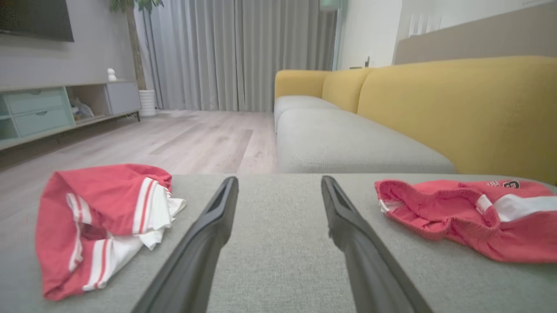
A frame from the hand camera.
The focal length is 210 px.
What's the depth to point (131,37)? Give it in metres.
Roughly 2.63 metres.
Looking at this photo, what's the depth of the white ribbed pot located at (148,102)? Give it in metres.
Roughly 2.87 metres.
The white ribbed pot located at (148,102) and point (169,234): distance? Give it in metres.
Roughly 3.22 metres.
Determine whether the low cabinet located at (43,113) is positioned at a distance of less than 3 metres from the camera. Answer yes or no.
Yes.
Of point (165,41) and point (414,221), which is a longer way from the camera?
Point (165,41).
